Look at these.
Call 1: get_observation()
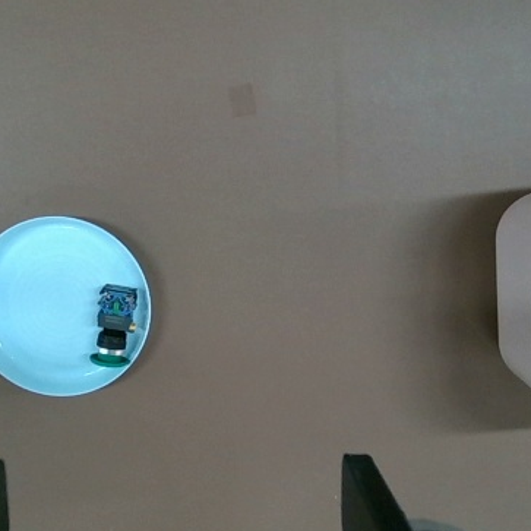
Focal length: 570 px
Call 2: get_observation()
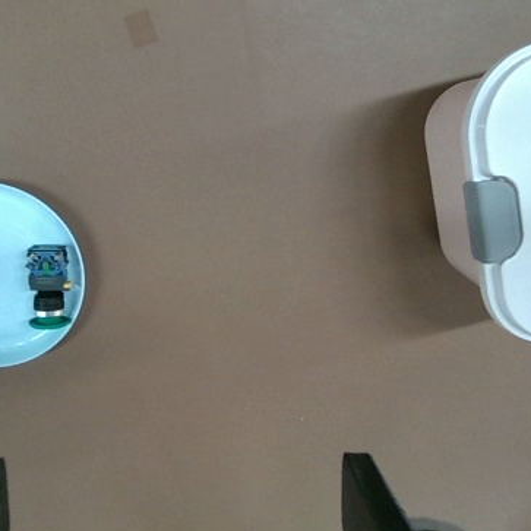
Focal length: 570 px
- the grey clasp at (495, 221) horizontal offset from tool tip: Right by 22.7 centimeters.
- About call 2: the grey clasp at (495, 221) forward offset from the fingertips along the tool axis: 27.8 centimeters.
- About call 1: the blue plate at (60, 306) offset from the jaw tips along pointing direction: 41.8 centimeters.
